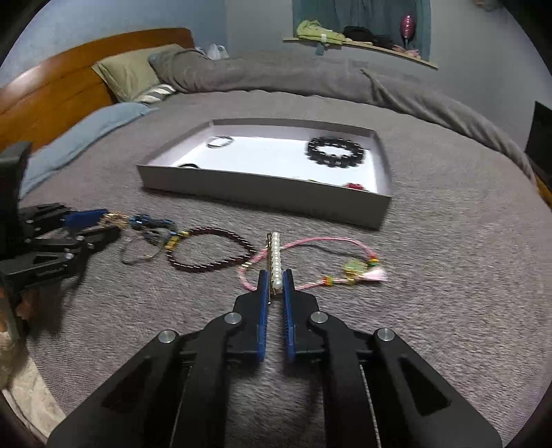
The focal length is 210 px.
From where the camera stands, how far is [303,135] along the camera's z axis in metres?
0.319

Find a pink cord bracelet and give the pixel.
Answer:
(312, 245)

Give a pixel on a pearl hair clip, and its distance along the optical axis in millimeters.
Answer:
(274, 260), 136 millimeters

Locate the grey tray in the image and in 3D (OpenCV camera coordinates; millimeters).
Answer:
(262, 187), at (-10, -34, 185)

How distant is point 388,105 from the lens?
533 millimetres

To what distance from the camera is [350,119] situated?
16.81 inches

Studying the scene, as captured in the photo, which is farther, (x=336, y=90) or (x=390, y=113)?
(x=336, y=90)

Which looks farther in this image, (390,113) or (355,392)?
(390,113)

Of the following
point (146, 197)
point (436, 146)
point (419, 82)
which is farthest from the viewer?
point (419, 82)

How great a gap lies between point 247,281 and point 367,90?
0.717 metres

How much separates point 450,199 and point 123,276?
35.8 centimetres

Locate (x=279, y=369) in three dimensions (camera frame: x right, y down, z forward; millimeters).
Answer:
(3, 73, 91)

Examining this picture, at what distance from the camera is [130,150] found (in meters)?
0.376

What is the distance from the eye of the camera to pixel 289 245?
0.534 feet

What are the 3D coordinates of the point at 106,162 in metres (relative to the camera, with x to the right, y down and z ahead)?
(-0.372, -0.143, 0.350)

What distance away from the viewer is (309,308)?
8.7cm

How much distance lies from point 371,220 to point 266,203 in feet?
0.313

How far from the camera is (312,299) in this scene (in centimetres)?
9.4

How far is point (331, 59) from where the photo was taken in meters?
0.913

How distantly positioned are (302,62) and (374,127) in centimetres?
81.4
